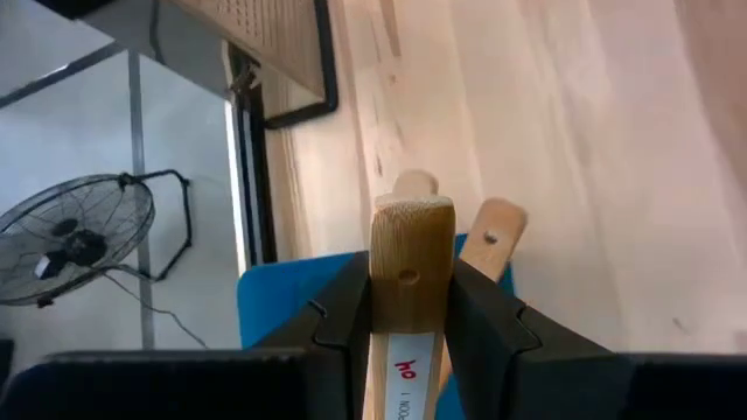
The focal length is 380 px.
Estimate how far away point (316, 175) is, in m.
0.329
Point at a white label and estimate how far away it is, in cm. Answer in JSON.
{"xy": [411, 345], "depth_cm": 9.5}
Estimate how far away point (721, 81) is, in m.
0.224
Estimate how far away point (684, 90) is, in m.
0.231
